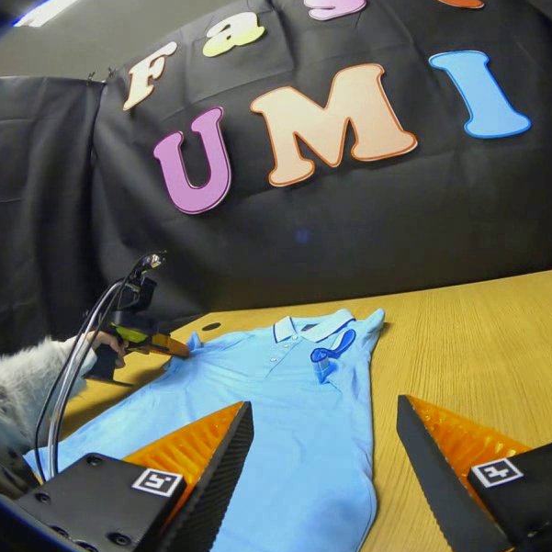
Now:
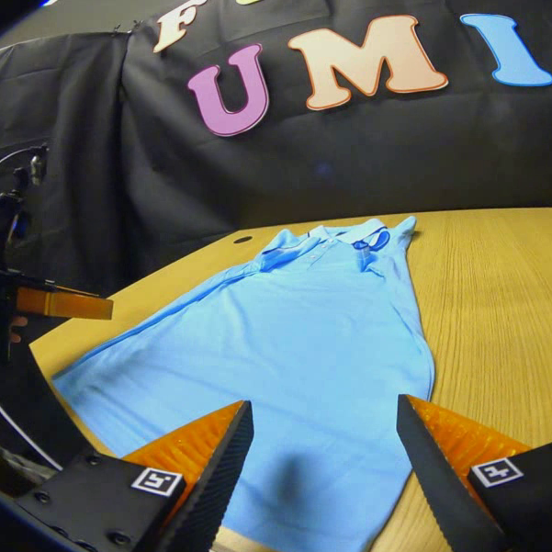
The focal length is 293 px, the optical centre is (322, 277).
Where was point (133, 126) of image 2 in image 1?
[103, 193]
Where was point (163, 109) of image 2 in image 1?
[131, 178]
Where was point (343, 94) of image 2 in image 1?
[307, 166]
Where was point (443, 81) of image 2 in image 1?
[411, 142]
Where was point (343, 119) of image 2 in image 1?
[307, 195]
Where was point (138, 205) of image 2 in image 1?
[109, 279]
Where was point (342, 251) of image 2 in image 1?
[305, 352]
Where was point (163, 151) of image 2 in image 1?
[132, 224]
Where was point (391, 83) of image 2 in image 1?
[357, 149]
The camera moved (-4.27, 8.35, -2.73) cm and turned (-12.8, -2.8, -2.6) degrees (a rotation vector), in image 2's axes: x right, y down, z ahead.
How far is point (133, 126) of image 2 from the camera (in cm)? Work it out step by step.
Match in image 1: (103, 193)
Lens distortion: too large to triangulate
Depth by eye ≈ 78.8 cm
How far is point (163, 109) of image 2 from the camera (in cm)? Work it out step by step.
Match in image 1: (131, 178)
Lens distortion: too large to triangulate
Depth by eye ≈ 73.9 cm
